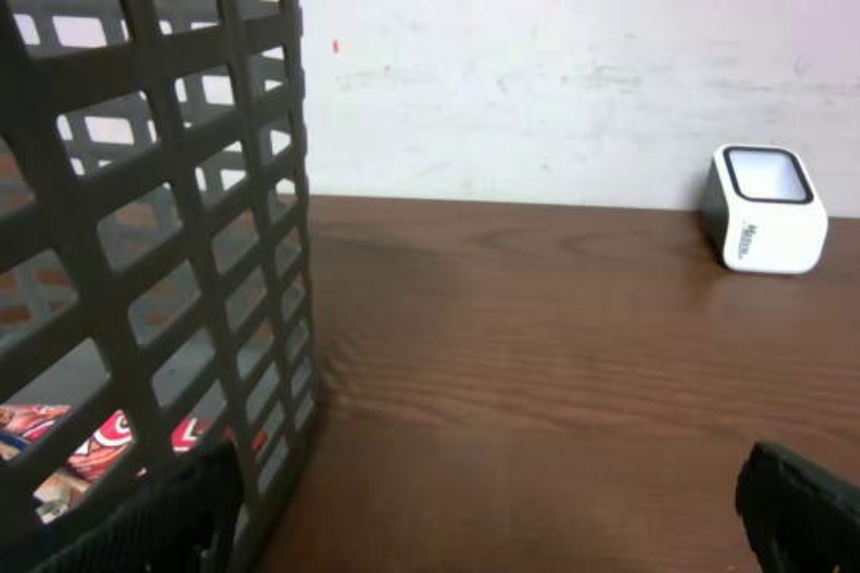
> Along the gripper's axis, how far is the large grey slatted basket at <142, 272> ahead of the jaws?
4.2 centimeters
> How far left or right of the fingertips is the large grey slatted basket at <142, 272>?
left by 8.2 centimeters
> For pointing straight at the large grey slatted basket at <142, 272>, is the needed shift up or down in the camera frame?
up
